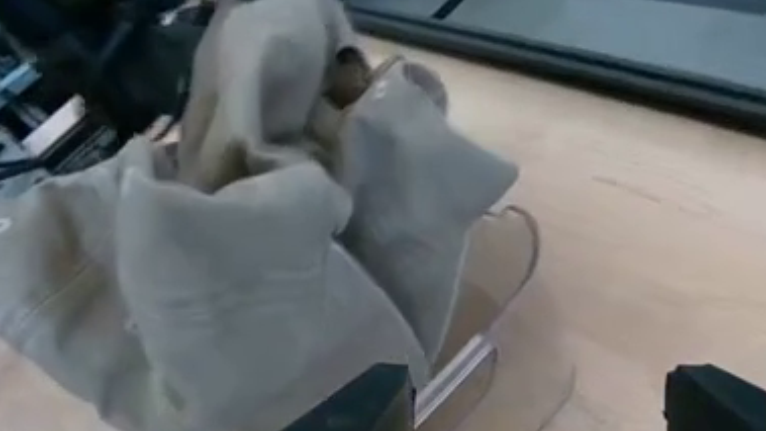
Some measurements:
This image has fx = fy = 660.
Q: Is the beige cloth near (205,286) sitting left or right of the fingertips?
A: left
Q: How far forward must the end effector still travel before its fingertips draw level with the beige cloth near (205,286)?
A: 10.1cm
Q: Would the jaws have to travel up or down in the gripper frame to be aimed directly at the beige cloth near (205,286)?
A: down
